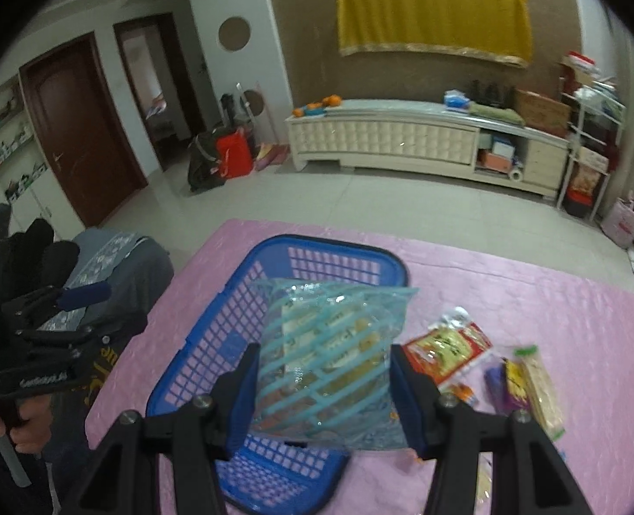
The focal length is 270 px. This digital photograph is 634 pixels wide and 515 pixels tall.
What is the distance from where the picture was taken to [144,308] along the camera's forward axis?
62.9 cm

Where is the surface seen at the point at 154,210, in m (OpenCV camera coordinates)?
(-1.288, -0.399, 1.810)

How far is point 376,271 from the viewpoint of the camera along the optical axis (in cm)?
27.2

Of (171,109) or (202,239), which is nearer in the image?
(202,239)

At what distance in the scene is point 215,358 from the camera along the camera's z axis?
251 mm

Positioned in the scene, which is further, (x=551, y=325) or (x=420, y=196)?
(x=420, y=196)

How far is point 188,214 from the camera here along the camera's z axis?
1.605 metres

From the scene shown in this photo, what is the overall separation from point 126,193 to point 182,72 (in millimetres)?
1604

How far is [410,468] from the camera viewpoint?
201mm

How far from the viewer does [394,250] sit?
440 millimetres

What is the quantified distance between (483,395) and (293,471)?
239 millimetres

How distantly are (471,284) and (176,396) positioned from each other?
0.415 m

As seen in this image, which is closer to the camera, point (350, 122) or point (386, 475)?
point (386, 475)

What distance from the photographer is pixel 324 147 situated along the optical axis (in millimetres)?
1537

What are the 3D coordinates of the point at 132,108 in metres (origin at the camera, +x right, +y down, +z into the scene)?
(-1.847, -1.545, 1.873)

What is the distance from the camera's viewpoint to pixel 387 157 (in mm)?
1423

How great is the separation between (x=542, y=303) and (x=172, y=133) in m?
4.225

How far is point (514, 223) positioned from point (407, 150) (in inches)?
27.69

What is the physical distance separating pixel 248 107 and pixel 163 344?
1.899 metres

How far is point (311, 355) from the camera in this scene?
103 millimetres

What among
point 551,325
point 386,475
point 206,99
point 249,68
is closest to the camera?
point 386,475

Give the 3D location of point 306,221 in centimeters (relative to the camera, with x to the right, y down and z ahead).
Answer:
(-5.1, -17.6, 128.4)

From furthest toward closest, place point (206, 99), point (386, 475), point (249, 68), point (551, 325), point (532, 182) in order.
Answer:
point (206, 99) → point (249, 68) → point (532, 182) → point (551, 325) → point (386, 475)
